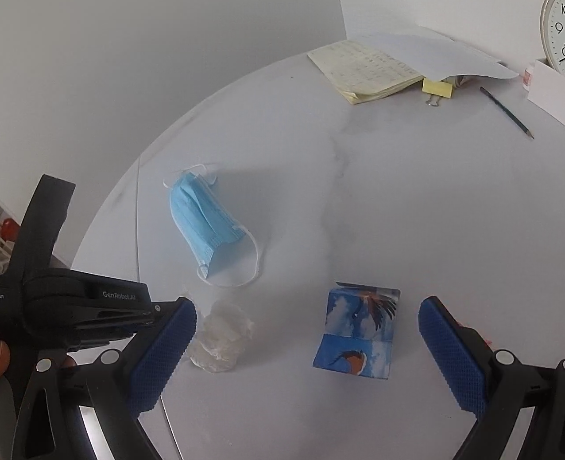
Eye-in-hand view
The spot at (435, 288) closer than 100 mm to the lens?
nope
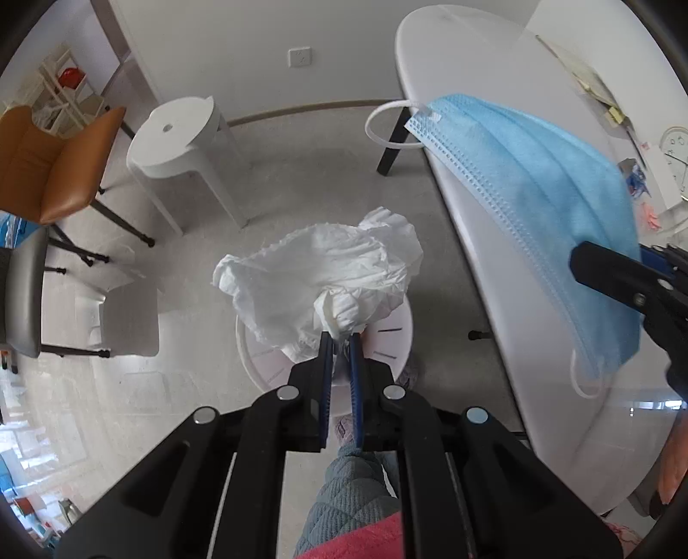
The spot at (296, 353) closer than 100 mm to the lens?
nope
